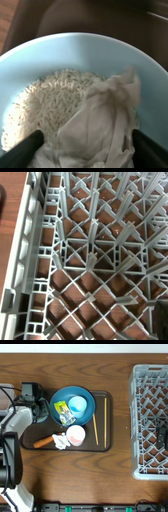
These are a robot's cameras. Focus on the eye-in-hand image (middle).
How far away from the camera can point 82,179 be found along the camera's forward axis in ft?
1.142

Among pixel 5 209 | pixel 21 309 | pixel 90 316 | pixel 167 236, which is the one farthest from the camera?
pixel 5 209

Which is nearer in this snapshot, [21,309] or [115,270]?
[21,309]

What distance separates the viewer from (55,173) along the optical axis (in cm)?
36.9

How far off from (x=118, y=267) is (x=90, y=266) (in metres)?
0.061

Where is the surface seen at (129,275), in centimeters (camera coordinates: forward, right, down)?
(30.8, 8.2, 3.6)

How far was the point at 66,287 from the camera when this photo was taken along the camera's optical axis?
28.5cm

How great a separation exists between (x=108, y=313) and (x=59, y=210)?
0.216 metres

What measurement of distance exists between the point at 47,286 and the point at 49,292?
5.0 cm

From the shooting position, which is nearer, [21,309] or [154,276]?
[21,309]

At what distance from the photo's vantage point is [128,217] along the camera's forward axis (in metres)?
0.345

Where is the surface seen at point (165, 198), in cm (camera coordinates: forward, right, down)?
(26.5, 12.5, -8.9)

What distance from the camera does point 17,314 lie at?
0.751ft

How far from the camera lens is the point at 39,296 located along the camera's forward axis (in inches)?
11.52

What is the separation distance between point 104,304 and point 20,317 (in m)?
0.142

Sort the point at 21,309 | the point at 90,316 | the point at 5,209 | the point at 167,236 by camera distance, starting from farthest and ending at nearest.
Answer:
the point at 5,209 → the point at 167,236 → the point at 90,316 → the point at 21,309

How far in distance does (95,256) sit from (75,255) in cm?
9.1

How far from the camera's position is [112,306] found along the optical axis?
286 millimetres

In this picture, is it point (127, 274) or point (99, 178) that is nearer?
point (127, 274)

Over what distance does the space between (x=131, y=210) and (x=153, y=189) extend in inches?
2.10

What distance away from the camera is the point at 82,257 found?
0.313 meters

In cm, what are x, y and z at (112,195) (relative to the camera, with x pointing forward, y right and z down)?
(35.8, 5.9, -12.8)

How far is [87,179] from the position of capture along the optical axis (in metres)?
0.359
